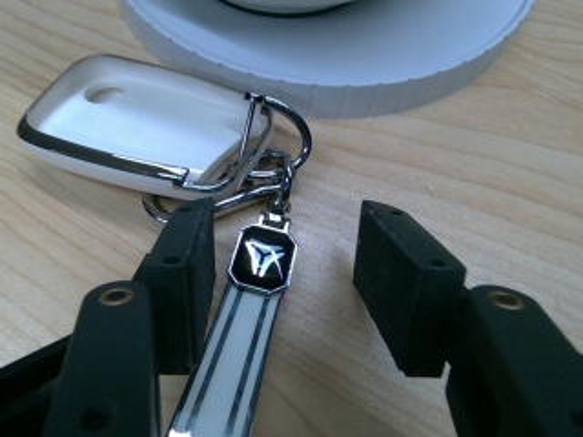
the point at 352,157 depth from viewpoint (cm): 13
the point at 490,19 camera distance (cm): 14
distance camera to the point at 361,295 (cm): 11
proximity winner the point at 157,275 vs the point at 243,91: point at 157,275
